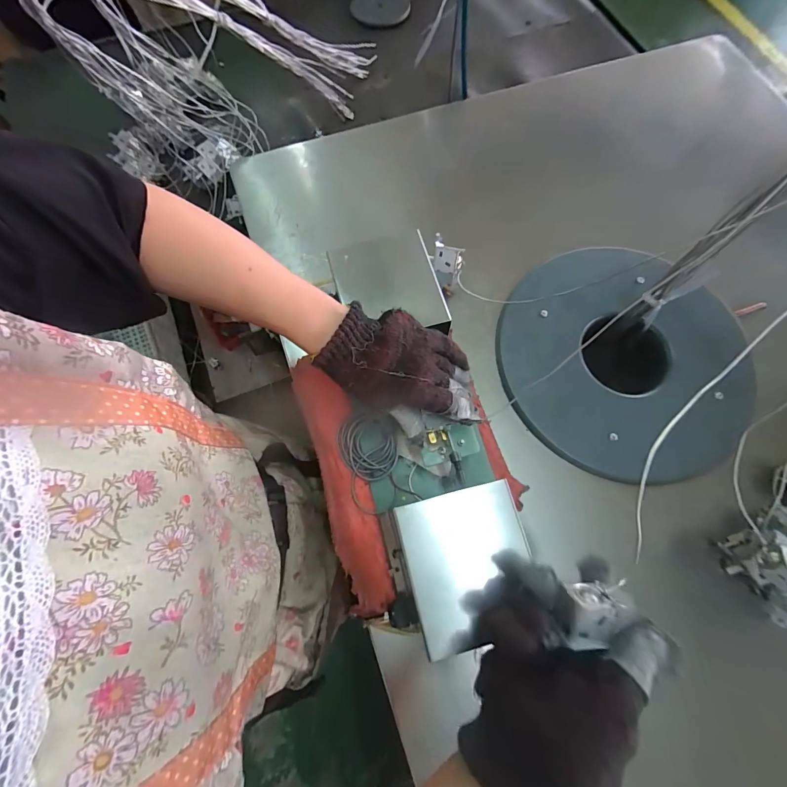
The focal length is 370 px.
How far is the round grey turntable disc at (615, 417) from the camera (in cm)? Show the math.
Edges: (497, 365), (753, 365)
Physical size: about 32.5 cm
Size in the image = 753 - 497 = 256 px
Depth = focal length * physical size / size in the image = 370 * 32.5 / 256 = 47.0 cm
